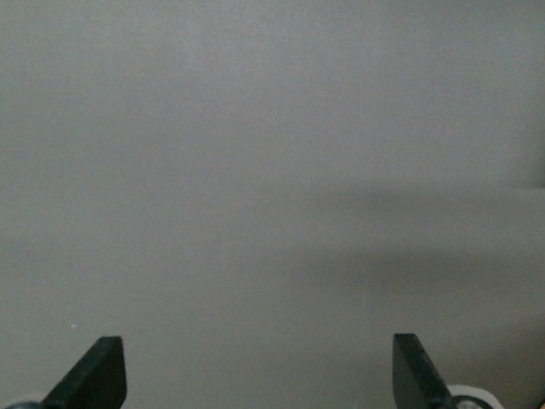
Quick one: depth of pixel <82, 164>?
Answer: 56.4 centimeters.
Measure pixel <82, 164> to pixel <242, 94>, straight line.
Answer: 21.5 centimeters or so.
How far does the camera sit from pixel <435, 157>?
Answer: About 52.4 centimeters from the camera.
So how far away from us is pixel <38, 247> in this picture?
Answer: Close to 59.9 centimeters.
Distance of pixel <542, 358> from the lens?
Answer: 57.7 centimeters, roughly.
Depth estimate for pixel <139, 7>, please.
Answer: It's about 51.0 centimeters away.
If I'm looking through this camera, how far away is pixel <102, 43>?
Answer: It's roughly 52.4 centimeters from the lens.
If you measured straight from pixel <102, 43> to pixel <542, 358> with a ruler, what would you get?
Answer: The distance is about 66.1 centimeters.
